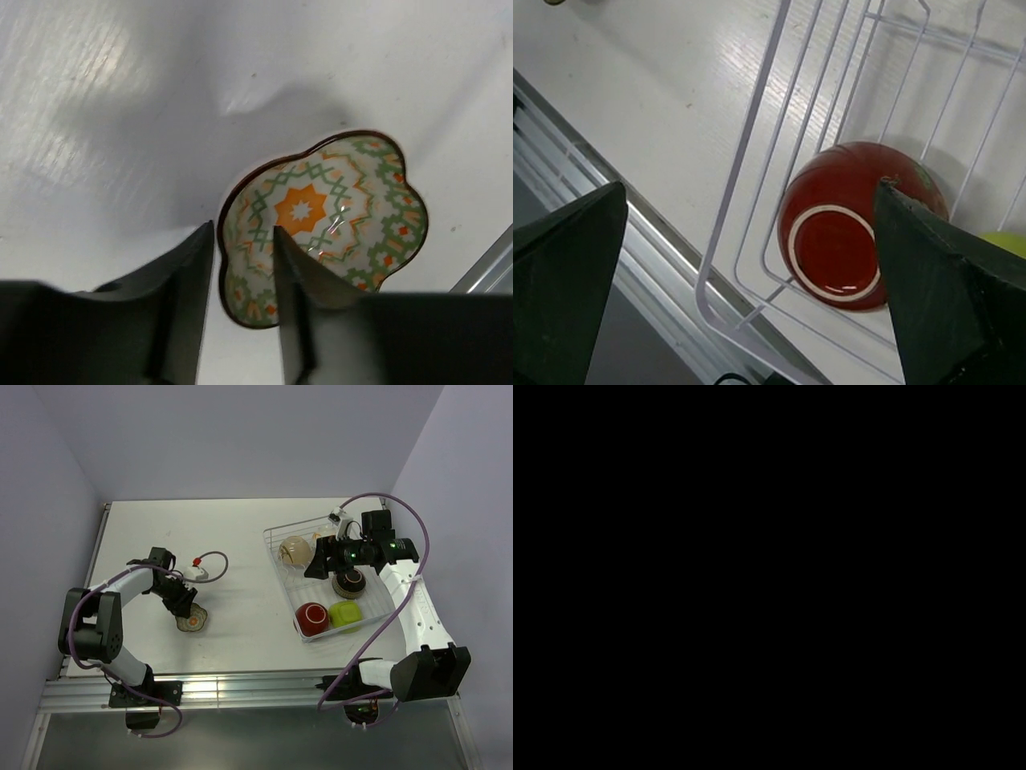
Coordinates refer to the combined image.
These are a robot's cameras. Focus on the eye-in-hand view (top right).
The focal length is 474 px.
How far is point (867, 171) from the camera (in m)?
0.293
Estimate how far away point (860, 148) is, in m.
0.320
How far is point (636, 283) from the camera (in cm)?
48.2
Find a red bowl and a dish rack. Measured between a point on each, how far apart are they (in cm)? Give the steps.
Red bowl: pixel (839, 234), depth: about 27.8 cm
Dish rack: pixel (778, 90), depth: about 38.7 cm
Difference in the image plane: about 10.0 cm
Depth difference = 38.7 - 27.8 = 10.9 cm
Total distance = sqrt(difference in the image plane^2 + depth difference^2) = sqrt(10.0^2 + 10.9^2) = 14.8 cm
